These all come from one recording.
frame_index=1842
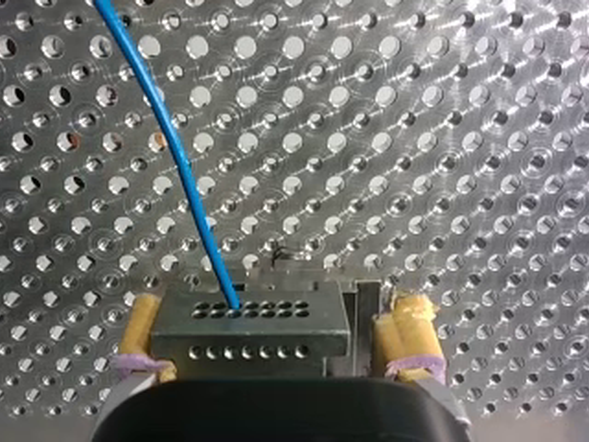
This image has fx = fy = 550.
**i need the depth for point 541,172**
27.6 centimetres

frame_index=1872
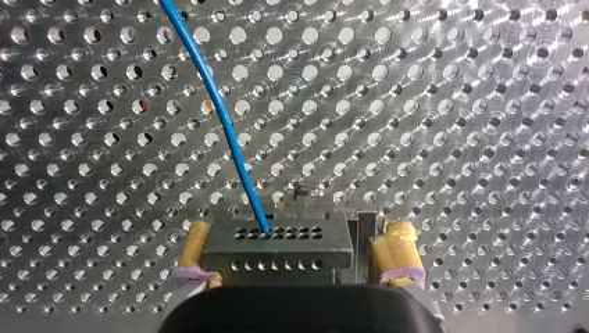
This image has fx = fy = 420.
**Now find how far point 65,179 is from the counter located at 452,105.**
25.2 centimetres

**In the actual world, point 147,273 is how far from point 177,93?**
13.4 centimetres

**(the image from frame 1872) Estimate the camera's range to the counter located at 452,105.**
26.2 centimetres

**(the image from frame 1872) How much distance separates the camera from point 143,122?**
26.1 centimetres

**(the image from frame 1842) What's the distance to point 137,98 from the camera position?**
25.0 centimetres

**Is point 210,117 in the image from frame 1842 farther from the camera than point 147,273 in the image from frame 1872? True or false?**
false

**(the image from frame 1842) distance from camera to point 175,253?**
27.9 centimetres

